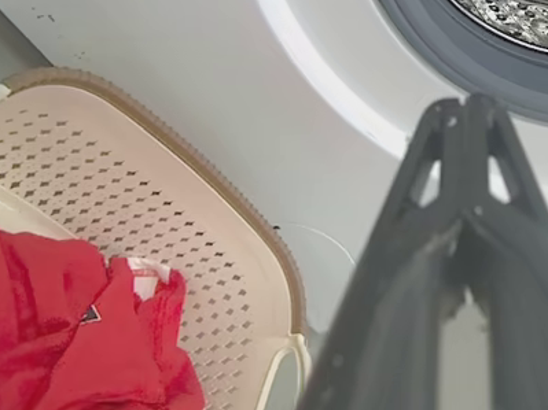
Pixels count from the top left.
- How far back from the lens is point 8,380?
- 19.7 inches
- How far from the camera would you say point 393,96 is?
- 21.0 inches
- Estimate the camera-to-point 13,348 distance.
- 20.6 inches
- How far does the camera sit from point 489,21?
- 20.0 inches
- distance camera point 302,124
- 22.4 inches
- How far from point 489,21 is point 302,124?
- 6.9 inches
